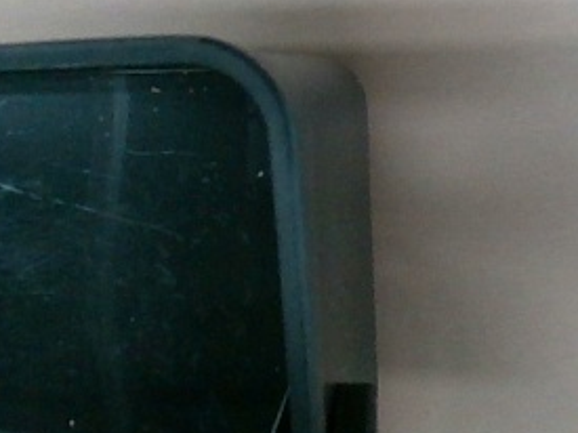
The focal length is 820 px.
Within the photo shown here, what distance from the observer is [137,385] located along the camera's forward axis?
0.236 metres

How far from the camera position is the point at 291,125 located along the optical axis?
0.126 m

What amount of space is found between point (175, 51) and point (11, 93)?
92mm

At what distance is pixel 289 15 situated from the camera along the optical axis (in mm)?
219

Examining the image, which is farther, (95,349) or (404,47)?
(95,349)

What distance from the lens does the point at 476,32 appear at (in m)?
0.208

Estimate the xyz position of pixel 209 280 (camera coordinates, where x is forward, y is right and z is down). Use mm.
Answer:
(221, -20, 16)

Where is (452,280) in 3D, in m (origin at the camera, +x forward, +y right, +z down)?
(0.231, 0.047, 0.018)

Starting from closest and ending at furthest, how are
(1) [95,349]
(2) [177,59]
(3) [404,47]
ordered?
(2) [177,59] → (3) [404,47] → (1) [95,349]

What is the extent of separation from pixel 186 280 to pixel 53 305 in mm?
39

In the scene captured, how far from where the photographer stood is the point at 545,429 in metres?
0.238

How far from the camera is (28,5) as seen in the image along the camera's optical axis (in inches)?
9.30

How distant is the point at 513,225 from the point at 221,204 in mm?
80

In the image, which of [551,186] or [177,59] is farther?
[551,186]

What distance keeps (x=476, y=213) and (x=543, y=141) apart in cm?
2.7

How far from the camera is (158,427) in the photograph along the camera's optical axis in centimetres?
23.8

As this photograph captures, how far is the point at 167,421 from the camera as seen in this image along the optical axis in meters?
0.237

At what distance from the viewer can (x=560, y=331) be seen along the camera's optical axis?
0.227 meters

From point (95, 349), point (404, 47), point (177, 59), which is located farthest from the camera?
point (95, 349)

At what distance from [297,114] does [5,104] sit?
0.115m

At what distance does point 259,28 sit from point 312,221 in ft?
0.326

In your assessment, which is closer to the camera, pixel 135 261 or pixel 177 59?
pixel 177 59

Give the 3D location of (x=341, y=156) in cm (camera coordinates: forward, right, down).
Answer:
(17.6, 1.2, -1.3)
